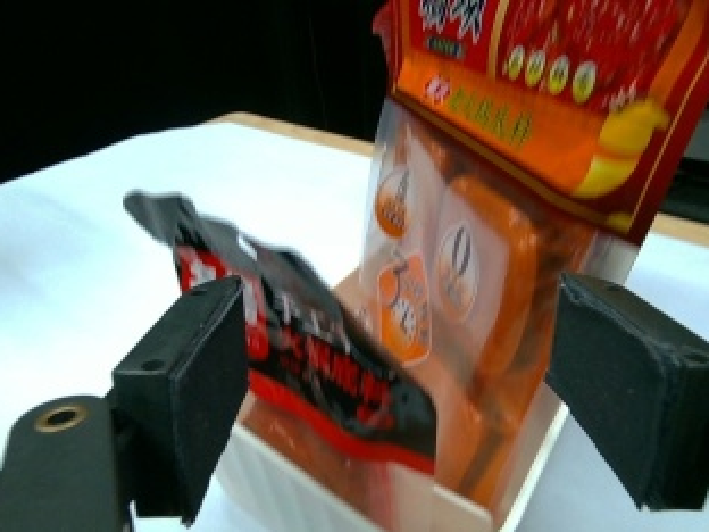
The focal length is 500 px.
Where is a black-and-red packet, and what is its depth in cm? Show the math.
Location: (298, 342)
Edge pixels: (156, 195), (411, 468)
Span in pixels = sqrt((411 - 156)**2 + (468 - 195)**2) = 374 px
Physical span ~ 11.3 cm
Distance from the camera = focal length * physical span / span in pixels = 500 * 11.3 / 374 = 15.1 cm
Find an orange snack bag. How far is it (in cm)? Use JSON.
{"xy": [514, 146], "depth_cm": 15.7}
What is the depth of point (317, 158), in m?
0.58
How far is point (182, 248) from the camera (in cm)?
16.9
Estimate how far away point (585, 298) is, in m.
0.09
